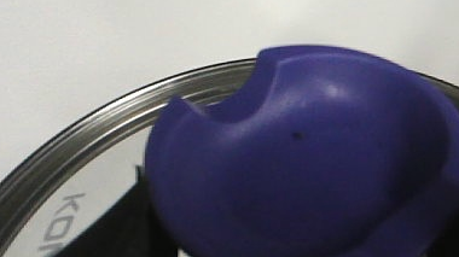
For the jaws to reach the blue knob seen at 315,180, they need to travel 0.00 meters to the right, 0.01 meters up and 0.01 meters back.
